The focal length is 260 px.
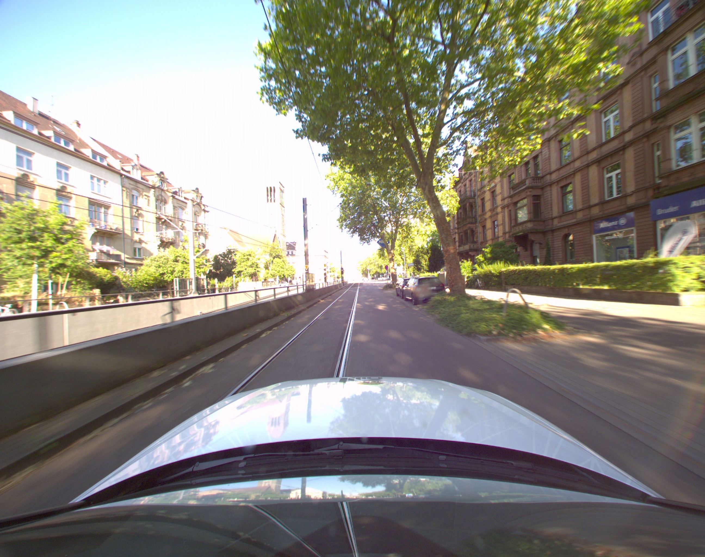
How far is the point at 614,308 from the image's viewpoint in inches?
336

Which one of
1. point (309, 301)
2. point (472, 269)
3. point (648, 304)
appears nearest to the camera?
point (648, 304)

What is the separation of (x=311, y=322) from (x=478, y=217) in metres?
32.6

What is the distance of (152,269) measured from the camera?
32.3 meters

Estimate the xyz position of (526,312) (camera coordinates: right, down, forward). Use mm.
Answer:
(4247, 886, 6610)

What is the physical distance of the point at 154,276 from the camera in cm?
3183

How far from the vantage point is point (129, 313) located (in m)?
12.9

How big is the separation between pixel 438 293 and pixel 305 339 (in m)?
7.35

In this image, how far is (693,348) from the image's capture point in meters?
4.38

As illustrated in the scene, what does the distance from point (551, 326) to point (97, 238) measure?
42947mm

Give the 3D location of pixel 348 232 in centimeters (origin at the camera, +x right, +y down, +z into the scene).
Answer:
(-126, -620, 3722)

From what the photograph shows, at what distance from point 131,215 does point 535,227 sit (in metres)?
47.8

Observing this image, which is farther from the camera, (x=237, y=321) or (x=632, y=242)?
(x=632, y=242)

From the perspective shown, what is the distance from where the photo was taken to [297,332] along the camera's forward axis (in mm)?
7520

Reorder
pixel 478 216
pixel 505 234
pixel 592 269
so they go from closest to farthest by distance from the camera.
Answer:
pixel 592 269 → pixel 505 234 → pixel 478 216

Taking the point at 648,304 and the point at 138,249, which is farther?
the point at 138,249

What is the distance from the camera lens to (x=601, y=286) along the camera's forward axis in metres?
11.5

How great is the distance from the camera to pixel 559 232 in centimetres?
2124

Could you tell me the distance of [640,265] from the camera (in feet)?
30.7

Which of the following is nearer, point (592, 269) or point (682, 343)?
point (682, 343)

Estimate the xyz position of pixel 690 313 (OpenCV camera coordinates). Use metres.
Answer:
(8.82, 0.96, 6.98)

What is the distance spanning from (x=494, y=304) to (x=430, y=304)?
12.0 ft

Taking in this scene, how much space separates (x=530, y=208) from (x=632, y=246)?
25.4ft
